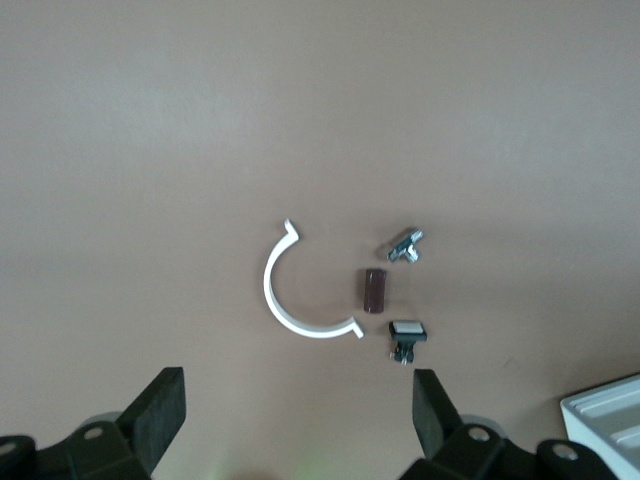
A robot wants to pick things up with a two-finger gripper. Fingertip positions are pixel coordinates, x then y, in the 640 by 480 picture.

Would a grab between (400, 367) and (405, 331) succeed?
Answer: No

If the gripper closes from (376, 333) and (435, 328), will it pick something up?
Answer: Yes

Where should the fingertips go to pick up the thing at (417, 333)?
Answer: [[380, 329], [429, 337]]

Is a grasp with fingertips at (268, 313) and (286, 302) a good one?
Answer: Yes

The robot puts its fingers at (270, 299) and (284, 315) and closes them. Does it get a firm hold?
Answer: No

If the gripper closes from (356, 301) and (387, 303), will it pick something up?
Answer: Yes

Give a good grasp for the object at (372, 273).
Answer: [[357, 288], [389, 289]]

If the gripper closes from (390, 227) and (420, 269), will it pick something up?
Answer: Yes

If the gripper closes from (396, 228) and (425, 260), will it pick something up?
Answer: Yes

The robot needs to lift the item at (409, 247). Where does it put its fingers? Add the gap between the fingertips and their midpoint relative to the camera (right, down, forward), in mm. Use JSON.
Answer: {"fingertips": [[395, 233], [418, 262]], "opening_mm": 56, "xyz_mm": [121, 6, 560]}

